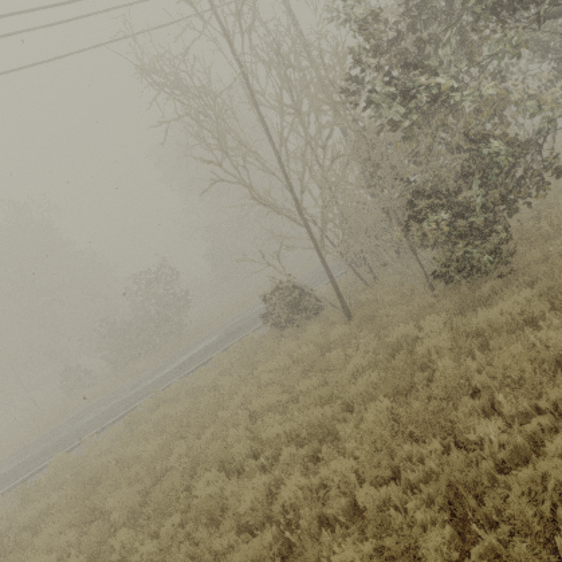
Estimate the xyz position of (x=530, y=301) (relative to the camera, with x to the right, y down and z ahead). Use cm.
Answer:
(488, 39, 788)

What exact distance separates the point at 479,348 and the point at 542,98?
5.27 m

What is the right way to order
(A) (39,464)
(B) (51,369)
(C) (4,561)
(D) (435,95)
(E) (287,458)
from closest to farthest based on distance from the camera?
1. (E) (287,458)
2. (D) (435,95)
3. (C) (4,561)
4. (A) (39,464)
5. (B) (51,369)

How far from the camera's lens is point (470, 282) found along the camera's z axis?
9.99 m

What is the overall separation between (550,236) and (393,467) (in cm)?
830

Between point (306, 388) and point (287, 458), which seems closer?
point (287, 458)

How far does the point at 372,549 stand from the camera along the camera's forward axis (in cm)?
432

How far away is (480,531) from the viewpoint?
162 inches

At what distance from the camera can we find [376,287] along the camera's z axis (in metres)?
13.7

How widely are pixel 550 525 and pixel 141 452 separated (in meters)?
10.3

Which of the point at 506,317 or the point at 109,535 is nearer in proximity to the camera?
the point at 506,317

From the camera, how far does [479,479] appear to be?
464 centimetres

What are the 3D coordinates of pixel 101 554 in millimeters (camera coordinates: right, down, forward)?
(-3045, 4728, 7891)

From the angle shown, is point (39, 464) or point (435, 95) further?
point (39, 464)

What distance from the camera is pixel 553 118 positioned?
9121 mm

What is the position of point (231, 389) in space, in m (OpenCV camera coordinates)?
(-1.29, 2.99, 12.11)

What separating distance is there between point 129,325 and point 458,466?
91.9ft

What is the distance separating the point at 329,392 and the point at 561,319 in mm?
4284

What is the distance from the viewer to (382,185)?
37.8ft

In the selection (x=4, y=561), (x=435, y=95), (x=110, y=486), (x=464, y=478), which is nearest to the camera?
(x=464, y=478)
